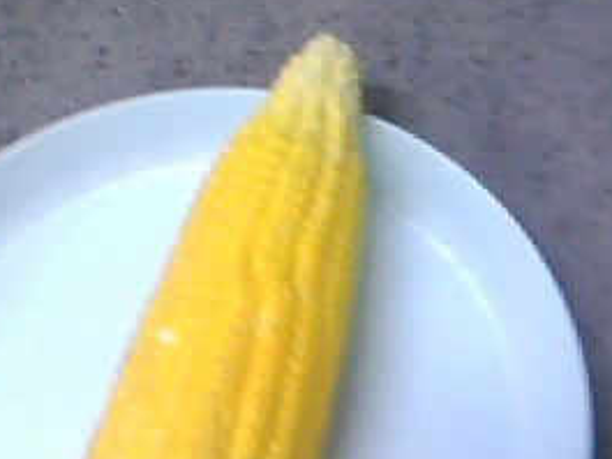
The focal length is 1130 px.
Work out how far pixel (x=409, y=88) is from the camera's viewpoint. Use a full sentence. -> The estimated depth of pixel (x=409, y=88) from the camera is 31.7 cm.
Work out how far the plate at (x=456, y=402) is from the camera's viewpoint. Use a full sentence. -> The estimated depth of the plate at (x=456, y=402) from the camera is 27.4 cm.
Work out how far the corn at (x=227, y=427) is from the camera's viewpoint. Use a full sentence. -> The estimated depth of the corn at (x=227, y=427) from the camera is 23.3 cm.
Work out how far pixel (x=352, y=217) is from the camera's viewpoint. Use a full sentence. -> The estimated depth of pixel (x=352, y=217) from the camera is 26.1 cm.
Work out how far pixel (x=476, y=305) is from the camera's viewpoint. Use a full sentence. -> The estimated depth of pixel (x=476, y=305) from the camera is 28.0 cm.
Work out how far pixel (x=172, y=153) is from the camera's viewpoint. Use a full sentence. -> The estimated depth of pixel (x=172, y=153) from the camera is 30.1 cm.
